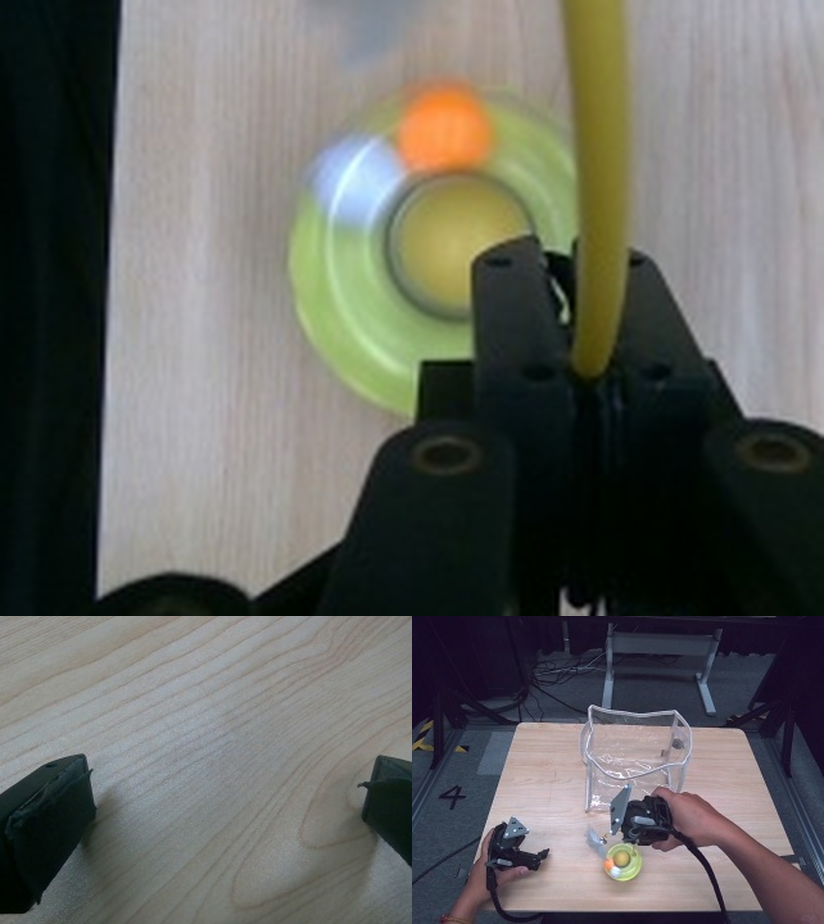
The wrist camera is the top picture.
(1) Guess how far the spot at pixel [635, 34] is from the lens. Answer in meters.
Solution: about 0.269 meters
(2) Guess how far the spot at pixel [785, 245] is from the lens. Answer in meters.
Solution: about 0.279 meters
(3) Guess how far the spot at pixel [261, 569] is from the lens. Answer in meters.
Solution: about 0.280 meters
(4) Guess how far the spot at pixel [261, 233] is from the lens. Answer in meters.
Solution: about 0.269 meters
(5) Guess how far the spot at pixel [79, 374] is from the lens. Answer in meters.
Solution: about 0.327 meters
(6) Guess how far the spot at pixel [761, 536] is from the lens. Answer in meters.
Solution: about 0.063 meters
